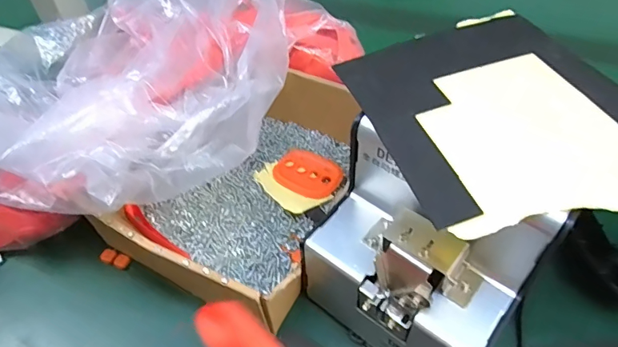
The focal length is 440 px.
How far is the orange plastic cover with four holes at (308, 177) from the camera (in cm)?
41.6
